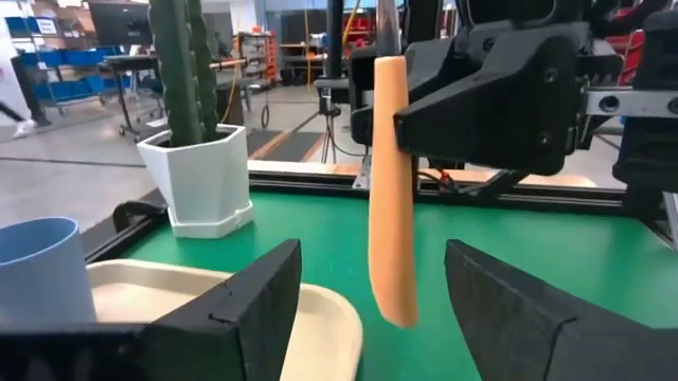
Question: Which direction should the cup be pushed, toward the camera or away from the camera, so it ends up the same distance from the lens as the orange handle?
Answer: toward the camera

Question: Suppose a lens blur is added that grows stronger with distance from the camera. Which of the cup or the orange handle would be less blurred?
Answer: the orange handle

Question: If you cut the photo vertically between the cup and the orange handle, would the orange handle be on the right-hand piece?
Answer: yes

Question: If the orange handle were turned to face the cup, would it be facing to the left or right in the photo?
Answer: left

